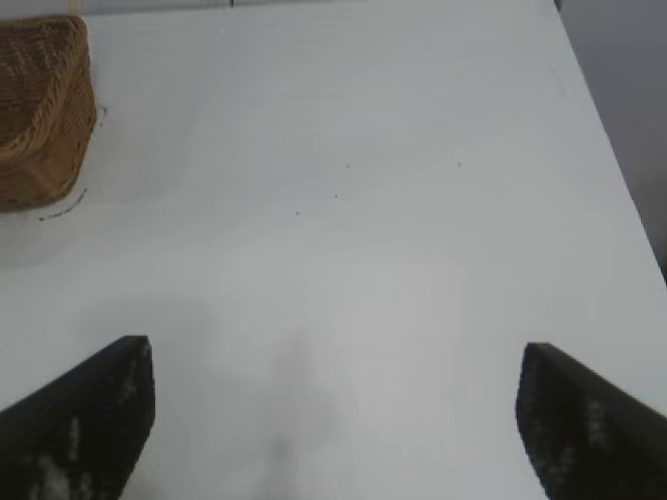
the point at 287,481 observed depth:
12.9 inches
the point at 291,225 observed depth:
18.1 inches
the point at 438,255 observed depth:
17.0 inches
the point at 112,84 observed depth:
23.5 inches
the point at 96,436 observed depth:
3.7 inches
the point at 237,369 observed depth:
14.9 inches
